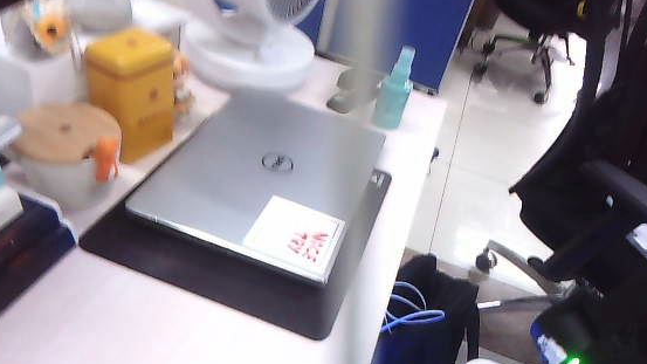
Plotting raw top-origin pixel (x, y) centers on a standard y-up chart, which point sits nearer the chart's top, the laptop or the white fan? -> the laptop
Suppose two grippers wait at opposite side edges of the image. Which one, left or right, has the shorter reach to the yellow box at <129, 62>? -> left
